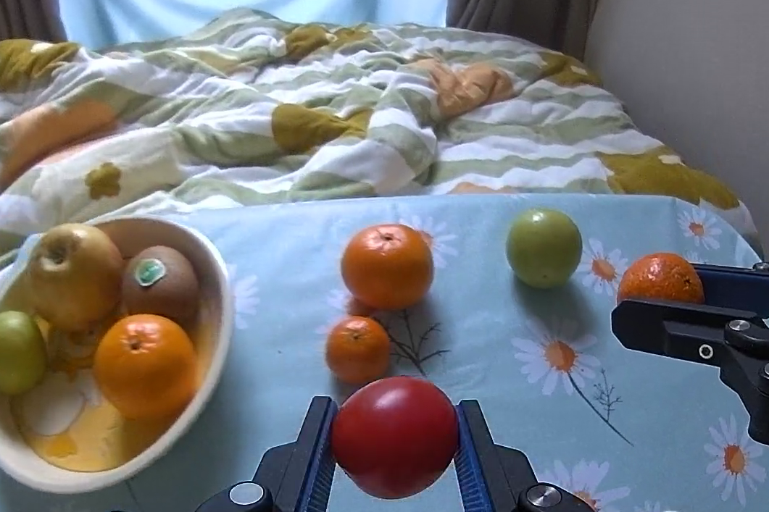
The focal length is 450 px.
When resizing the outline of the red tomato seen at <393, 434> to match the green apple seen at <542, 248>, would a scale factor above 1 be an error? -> No
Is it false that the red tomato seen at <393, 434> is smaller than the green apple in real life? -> No
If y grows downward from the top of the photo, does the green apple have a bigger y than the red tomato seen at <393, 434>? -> No
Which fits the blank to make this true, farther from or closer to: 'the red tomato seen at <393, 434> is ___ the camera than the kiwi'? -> Closer to
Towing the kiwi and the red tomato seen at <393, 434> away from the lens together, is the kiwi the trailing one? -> No
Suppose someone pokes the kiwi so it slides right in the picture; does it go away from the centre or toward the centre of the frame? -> Toward the centre
